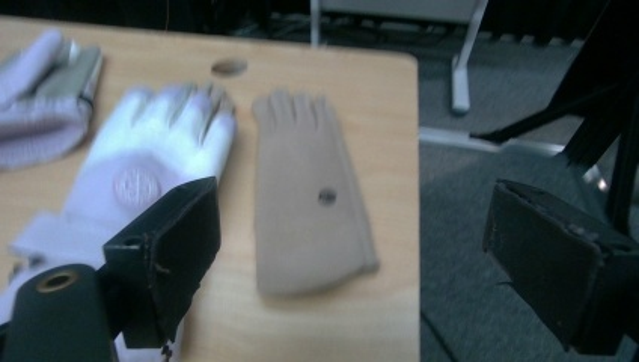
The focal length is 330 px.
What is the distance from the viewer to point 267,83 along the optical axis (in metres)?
0.409

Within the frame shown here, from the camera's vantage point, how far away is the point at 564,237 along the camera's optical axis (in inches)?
2.58

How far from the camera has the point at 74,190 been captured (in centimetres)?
22.8

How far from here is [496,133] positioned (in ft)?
4.063

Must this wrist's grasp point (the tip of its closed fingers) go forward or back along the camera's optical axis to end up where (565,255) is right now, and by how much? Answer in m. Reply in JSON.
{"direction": "back", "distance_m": 0.047}

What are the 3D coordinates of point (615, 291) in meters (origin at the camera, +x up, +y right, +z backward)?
(-0.020, 0.054, -0.059)

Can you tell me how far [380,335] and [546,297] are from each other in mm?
149

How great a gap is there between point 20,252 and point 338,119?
28.0 cm

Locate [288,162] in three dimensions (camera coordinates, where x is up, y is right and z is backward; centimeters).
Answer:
(1.7, -2.6, -28.7)

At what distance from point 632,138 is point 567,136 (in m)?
0.419

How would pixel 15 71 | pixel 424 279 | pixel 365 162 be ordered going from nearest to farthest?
pixel 365 162, pixel 15 71, pixel 424 279

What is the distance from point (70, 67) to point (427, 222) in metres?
0.936

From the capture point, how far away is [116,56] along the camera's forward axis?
46.0 cm

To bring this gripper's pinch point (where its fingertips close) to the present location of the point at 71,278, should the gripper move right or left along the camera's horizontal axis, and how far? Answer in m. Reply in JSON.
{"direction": "left", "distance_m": 0.053}

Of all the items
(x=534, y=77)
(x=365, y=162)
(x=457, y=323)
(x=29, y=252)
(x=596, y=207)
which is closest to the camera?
(x=29, y=252)

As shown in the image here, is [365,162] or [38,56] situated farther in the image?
[38,56]

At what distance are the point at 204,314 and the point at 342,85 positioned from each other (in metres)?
0.302

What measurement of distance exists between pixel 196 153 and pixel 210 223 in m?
0.194

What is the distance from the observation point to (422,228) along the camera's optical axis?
3.302ft

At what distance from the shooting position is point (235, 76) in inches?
16.66

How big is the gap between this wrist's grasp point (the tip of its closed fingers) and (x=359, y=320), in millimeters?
127

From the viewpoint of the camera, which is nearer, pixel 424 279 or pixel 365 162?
pixel 365 162

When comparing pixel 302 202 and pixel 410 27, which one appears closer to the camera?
pixel 302 202

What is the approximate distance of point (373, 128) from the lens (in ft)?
1.135

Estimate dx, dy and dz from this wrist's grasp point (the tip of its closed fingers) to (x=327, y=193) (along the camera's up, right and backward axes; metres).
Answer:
(-0.001, -0.001, -0.153)

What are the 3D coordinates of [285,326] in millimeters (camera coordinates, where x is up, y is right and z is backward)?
(-91, -20, -206)

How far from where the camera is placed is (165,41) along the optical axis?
495 millimetres
